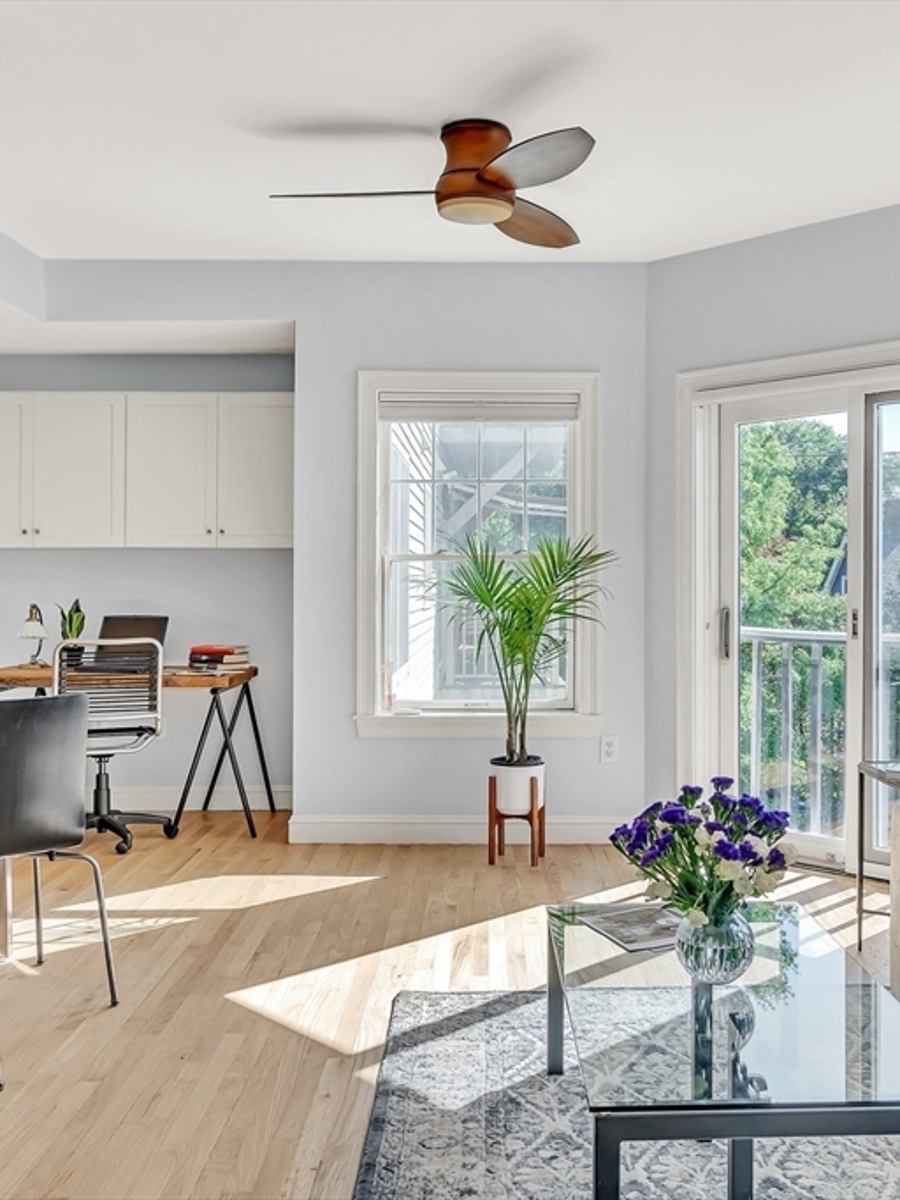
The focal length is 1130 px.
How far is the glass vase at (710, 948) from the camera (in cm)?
218.6
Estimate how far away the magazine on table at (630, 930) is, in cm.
258.8
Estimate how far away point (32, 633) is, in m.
5.670
